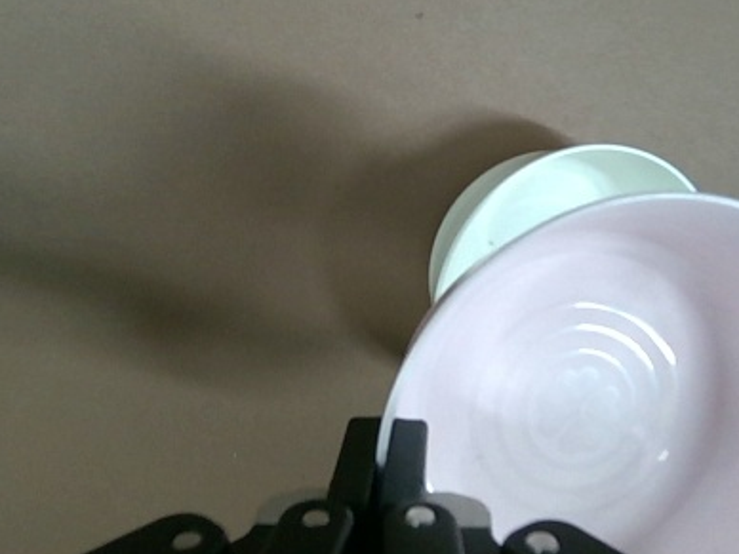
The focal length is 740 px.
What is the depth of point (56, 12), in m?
0.240
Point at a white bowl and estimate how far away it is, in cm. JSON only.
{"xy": [532, 206], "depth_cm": 28.4}
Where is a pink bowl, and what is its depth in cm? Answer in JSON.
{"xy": [675, 414], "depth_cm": 19.7}
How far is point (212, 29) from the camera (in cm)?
25.5
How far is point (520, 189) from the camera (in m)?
0.277
